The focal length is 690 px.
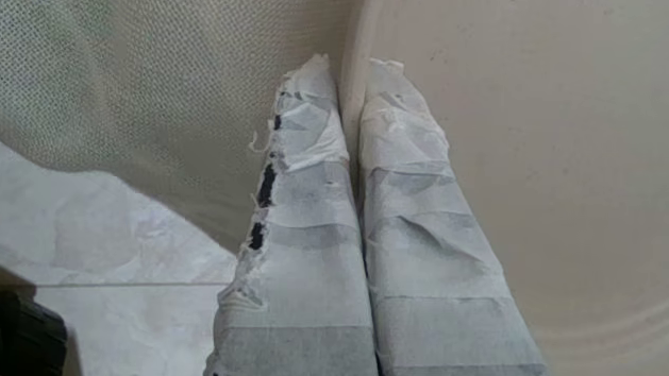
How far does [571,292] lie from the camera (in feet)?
0.664

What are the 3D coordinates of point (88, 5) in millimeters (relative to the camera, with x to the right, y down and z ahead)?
(-48, -35, 129)

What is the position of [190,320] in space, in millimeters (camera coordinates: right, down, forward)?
(-158, 144, 763)

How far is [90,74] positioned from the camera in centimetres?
13.7

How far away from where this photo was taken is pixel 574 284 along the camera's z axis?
0.203 m

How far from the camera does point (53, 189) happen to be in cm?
62.7

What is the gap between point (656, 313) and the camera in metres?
0.212

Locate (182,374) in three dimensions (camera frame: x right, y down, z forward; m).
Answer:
(-0.174, 0.211, 0.798)

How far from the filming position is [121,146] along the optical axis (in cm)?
14.7

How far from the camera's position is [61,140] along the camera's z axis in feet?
0.476

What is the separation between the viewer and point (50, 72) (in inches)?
5.41

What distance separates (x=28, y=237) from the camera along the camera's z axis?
636 millimetres
